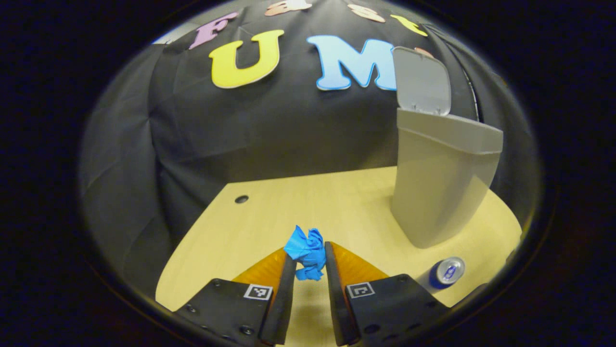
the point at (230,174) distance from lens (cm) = 64.1
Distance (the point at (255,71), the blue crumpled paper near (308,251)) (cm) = 63.8
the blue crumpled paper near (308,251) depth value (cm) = 11.9
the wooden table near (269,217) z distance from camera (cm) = 43.9
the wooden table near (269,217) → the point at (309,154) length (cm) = 31.1
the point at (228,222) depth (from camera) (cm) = 42.6
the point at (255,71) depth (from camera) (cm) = 42.7
